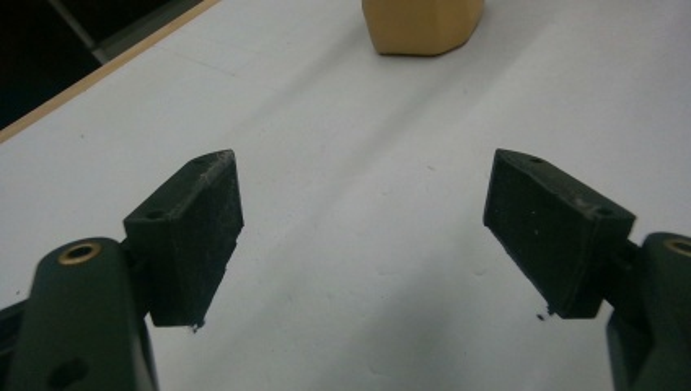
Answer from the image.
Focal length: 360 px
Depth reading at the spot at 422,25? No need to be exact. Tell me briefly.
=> The spot at 422,25 sits about 204 millimetres away.
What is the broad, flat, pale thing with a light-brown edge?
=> It is a tabletop.
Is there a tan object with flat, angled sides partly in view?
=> Yes, there is.
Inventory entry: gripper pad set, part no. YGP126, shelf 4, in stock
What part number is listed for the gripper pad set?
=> The part number listed is YGP126.
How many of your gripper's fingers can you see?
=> You can see two gripper fingers.
